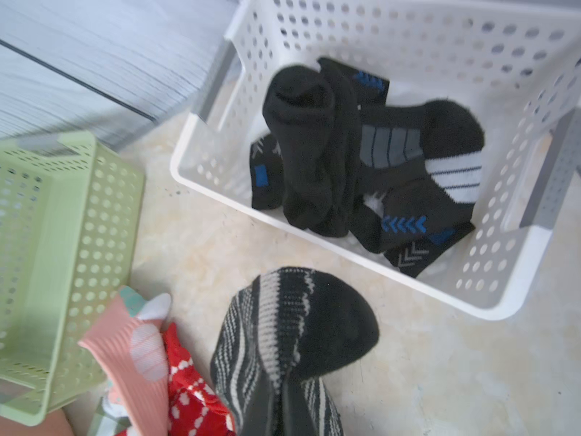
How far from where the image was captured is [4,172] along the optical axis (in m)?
0.324

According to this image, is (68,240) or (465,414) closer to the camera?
(465,414)

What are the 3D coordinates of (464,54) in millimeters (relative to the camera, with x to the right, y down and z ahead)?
(155, -135, 234)

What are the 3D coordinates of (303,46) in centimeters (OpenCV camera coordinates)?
(1.4, -18.6, 29.8)

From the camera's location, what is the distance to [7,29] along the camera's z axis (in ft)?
0.819

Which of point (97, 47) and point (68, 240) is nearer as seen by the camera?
point (97, 47)

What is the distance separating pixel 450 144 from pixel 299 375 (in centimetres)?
21.3

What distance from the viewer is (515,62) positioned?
0.222 m

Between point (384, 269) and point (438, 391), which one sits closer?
point (384, 269)

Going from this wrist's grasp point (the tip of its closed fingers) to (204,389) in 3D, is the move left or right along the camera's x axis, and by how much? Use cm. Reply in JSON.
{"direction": "left", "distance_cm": 8.9}

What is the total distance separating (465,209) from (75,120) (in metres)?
0.492

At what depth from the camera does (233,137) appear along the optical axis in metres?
0.295

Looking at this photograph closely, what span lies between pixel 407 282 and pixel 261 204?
0.168 meters

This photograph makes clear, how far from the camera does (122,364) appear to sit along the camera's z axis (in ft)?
0.746

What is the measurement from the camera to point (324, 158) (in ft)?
0.684

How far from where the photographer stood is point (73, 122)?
1.128ft

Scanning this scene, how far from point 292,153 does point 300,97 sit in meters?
0.047

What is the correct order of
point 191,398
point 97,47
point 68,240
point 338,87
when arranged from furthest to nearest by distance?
point 68,240
point 97,47
point 191,398
point 338,87

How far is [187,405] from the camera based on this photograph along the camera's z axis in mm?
254

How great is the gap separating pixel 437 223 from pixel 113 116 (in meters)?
0.440

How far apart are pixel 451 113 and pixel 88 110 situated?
0.442m

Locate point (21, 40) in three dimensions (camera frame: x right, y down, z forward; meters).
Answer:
(-0.291, -0.178, 0.260)

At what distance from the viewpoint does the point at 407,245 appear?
234mm

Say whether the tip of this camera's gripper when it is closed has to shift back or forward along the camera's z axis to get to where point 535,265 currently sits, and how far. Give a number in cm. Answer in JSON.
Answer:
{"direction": "forward", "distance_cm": 6.8}

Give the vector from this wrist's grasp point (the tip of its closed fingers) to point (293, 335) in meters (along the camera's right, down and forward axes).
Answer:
(0.005, -0.012, 0.002)

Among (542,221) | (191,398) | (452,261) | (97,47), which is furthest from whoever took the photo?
(97,47)

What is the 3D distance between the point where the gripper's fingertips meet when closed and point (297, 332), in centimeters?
1.5
